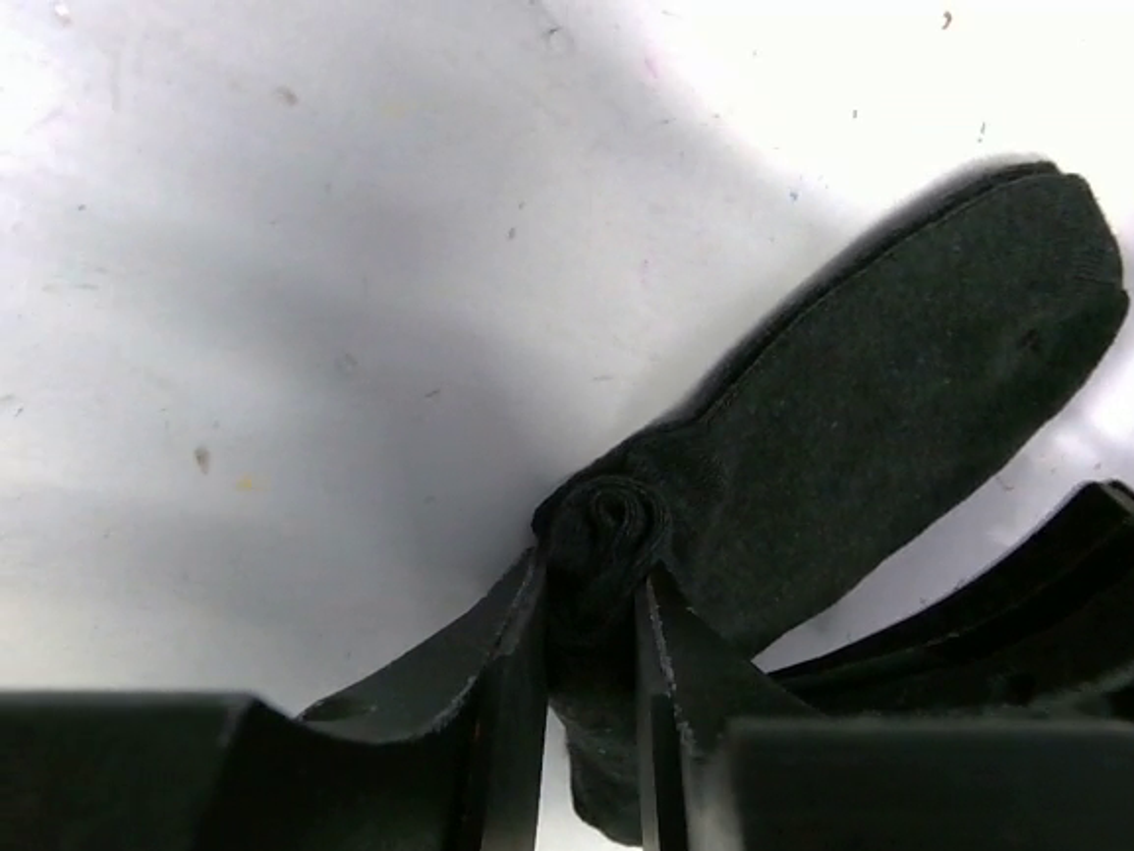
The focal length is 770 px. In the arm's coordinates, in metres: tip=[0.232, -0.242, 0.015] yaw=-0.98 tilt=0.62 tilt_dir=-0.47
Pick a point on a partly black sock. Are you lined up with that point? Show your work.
Partly black sock: pixel (901, 378)
Going straight down, the gripper lands at: (595, 568)
Offset right in the picture ≈ 0.076 m
Offset up in the picture ≈ 0.022 m
Picture right, in the arm's axes = (cos(yaw), sin(yaw)) = (cos(-0.98), sin(-0.98)) = (0.557, -0.830)
Picture up, in the arm's axes = (-sin(yaw), cos(yaw)) = (0.830, 0.557)
Move = offset right × picture right + offset up × picture up = 0.076 × (0.557, -0.830) + 0.022 × (0.830, 0.557) = (0.061, -0.051) m
Goal = tip + move = (0.232, -0.242) + (0.061, -0.051) = (0.293, -0.293) m
Length of the move = √(0.061² + (-0.051)²) = 0.080 m
Lined up (within 0.02 m)? 0.080 ≥ 0.02, so no
